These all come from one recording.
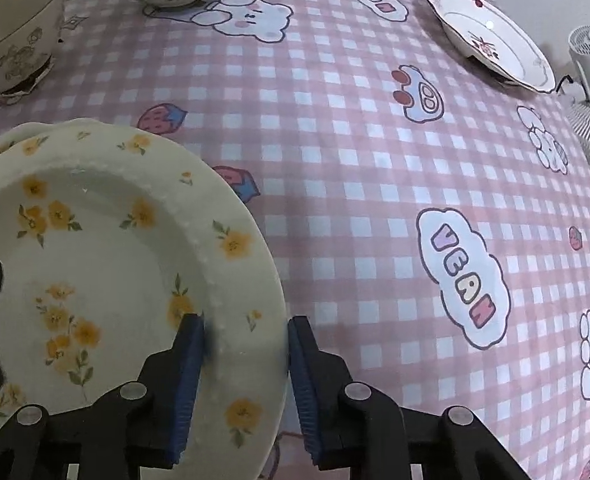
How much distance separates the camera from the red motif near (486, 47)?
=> 30.3 centimeters
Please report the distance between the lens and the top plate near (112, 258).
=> 14.0 centimeters
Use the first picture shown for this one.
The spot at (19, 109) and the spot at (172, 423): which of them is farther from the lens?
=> the spot at (19, 109)
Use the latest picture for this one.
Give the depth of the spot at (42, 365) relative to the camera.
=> 12.3 centimeters
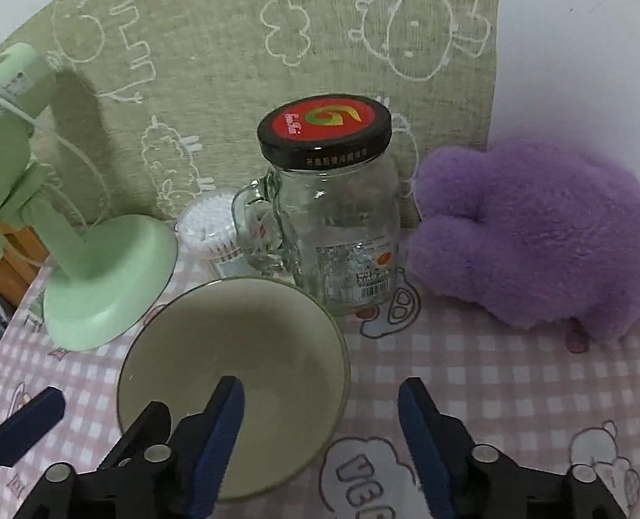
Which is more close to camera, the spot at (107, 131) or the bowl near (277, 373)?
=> the bowl near (277, 373)
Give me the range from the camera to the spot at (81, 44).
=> 22.1 centimeters
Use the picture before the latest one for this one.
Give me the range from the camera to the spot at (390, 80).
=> 24.8 centimeters
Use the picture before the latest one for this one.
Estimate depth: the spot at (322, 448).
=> 6.6 centimeters
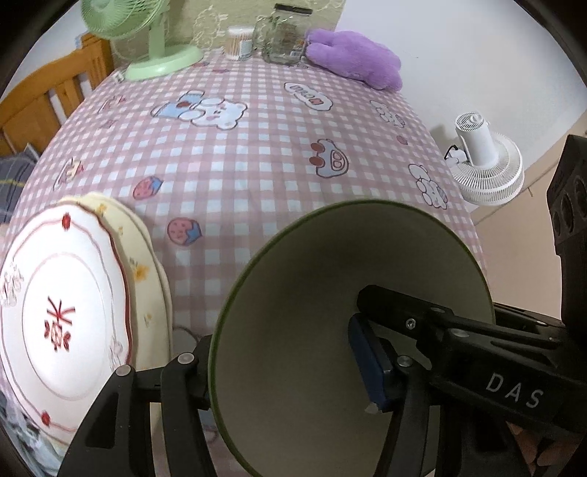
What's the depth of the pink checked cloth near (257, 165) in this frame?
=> 21.1 centimeters
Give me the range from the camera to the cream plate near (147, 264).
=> 11.4 centimeters
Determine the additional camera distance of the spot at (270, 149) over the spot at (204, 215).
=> 4.4 centimeters
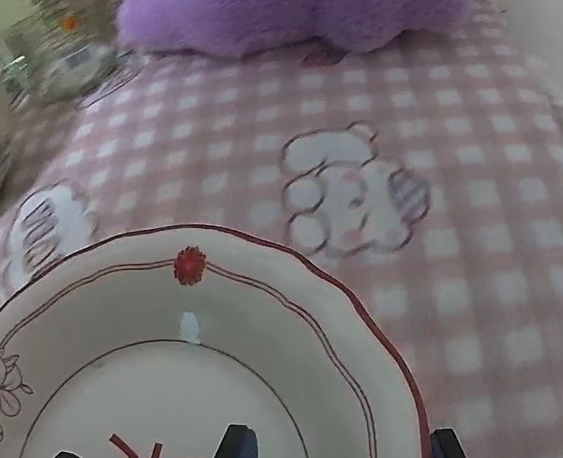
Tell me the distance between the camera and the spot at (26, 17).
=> 25.5 centimeters
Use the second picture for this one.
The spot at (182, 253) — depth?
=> 32.7 centimeters
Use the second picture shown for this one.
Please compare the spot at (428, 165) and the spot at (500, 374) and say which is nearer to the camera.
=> the spot at (500, 374)
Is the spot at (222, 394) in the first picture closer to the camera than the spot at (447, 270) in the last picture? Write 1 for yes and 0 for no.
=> 1
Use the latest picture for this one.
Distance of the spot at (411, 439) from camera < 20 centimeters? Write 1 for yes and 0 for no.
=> 1
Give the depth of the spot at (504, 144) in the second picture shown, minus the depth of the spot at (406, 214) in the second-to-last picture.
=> 14.0 centimeters
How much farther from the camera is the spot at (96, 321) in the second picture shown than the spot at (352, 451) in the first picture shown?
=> 19.9 centimeters
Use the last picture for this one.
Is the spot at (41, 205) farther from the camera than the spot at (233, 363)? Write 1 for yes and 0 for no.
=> 1
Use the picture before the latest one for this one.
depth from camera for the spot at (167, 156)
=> 19.1 centimeters
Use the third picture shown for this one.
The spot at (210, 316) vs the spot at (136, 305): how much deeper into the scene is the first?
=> 4.8 centimeters
